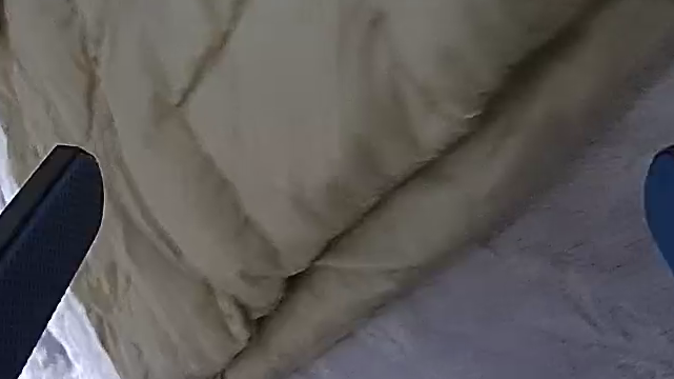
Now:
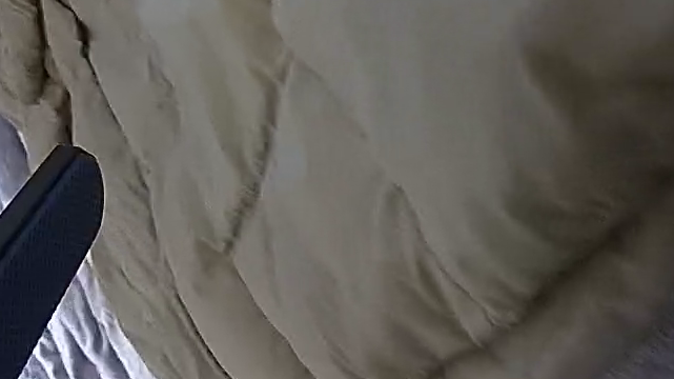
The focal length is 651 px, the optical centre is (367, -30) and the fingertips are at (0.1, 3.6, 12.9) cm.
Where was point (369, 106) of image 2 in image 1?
out of view
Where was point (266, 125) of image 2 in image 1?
out of view
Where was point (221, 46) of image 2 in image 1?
out of view
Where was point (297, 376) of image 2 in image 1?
[237, 226]
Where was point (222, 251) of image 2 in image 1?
[176, 103]
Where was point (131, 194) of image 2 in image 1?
[70, 67]
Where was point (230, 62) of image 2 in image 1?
out of view
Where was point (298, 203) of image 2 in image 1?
[274, 39]
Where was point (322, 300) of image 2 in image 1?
[287, 130]
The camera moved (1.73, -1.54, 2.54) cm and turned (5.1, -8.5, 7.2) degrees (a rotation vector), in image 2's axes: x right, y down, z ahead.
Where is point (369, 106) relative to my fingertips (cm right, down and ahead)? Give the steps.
Match in image 1: out of view, so can't triangulate
Depth ≈ 9.0 cm
Right of the camera = (x - centre x) × depth / focal length = (369 - 367) × 9.0 / 651 = 0.0 cm
Down from the camera = (y - centre y) × depth / focal length = (106 - (-30)) × 9.0 / 651 = 1.9 cm
From the fingertips = (right, down, depth) - fingertips = (0.0, 1.9, 9.0) - (0.1, 3.6, 12.9) = (-0.1, -1.7, -3.9) cm
Would the fingertips close on that exact spot? no
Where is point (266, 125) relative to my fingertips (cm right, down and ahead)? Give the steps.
Match in image 1: out of view, so can't triangulate
Depth ≈ 12.7 cm
Right of the camera = (x - centre x) × depth / focal length = (266 - 367) × 12.7 / 651 = -2.0 cm
Down from the camera = (y - centre y) × depth / focal length = (125 - (-30)) × 12.7 / 651 = 3.0 cm
From the fingertips = (right, down, depth) - fingertips = (-2.0, 3.0, 12.7) - (0.1, 3.6, 12.9) = (-2.1, -0.6, -0.2) cm
Would the fingertips close on that exact spot? maybe
